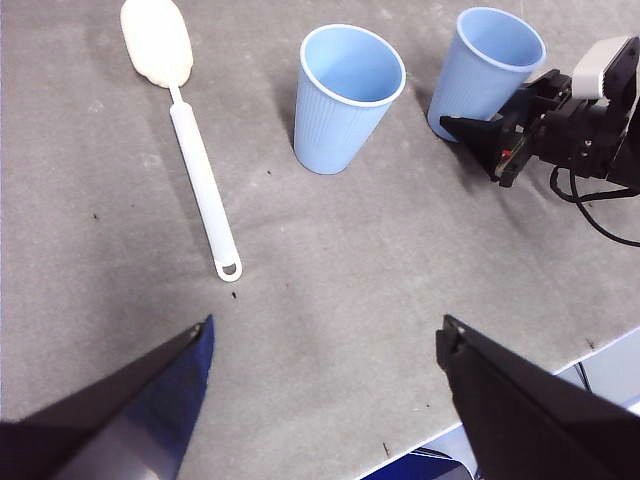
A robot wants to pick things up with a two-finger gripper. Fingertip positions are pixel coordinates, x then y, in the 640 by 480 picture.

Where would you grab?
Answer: [[292, 66], [395, 108]]

